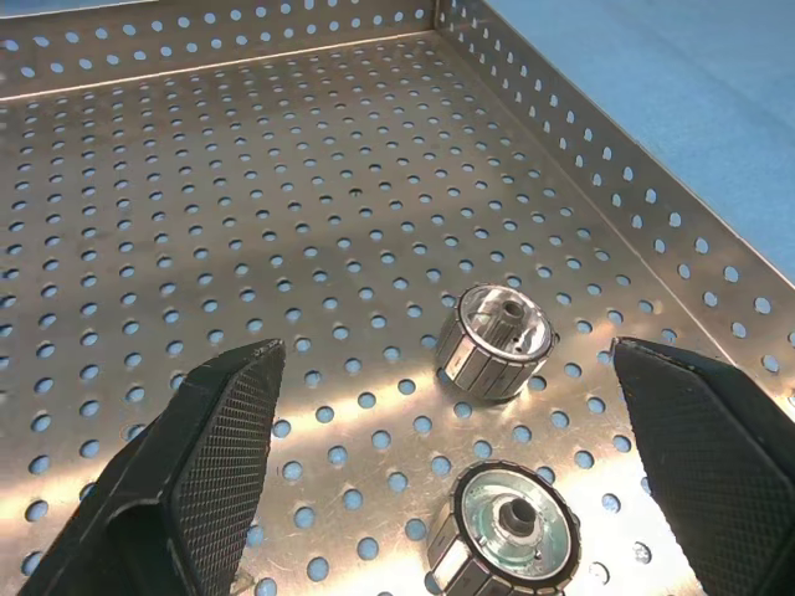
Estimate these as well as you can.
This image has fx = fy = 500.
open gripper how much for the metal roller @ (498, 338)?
3.8cm

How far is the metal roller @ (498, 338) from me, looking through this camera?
18.1cm

